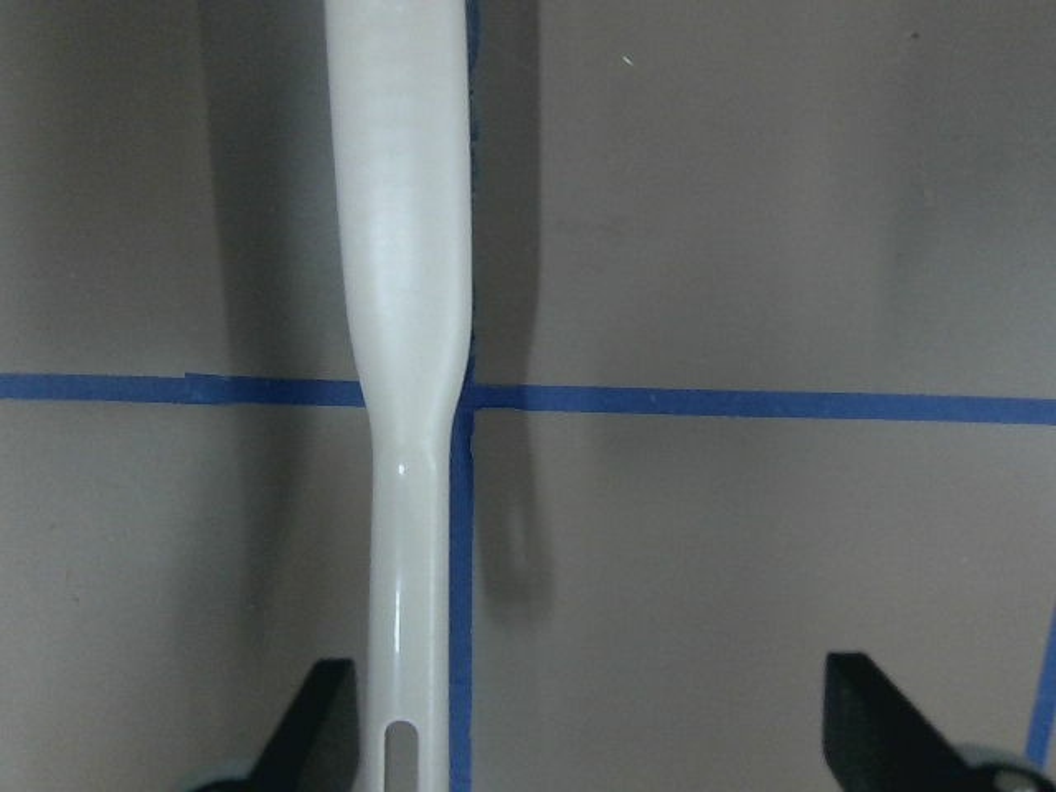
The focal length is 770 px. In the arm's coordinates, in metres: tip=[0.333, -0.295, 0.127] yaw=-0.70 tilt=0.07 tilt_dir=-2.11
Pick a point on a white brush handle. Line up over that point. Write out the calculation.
White brush handle: pixel (398, 50)
Going straight down, the gripper lands at: (560, 488)
Error right in the picture ≈ -0.044 m
Error up in the picture ≈ 0.142 m
Picture right, in the arm's axes = (cos(yaw), sin(yaw)) = (cos(-0.70), sin(-0.70)) = (0.765, -0.644)
Picture up, in the arm's axes = (-sin(yaw), cos(yaw)) = (0.644, 0.765)
Move = error right × picture right + error up × picture up = -0.044 × (0.765, -0.644) + 0.142 × (0.644, 0.765) = (0.058, 0.137) m
Goal = tip + move = (0.333, -0.295) + (0.058, 0.137) = (0.391, -0.158) m
Distance to move = √(0.058² + 0.137²) = 0.149 m
Lined up before moving (within 0.02 m)? 0.149 ≥ 0.02, so no
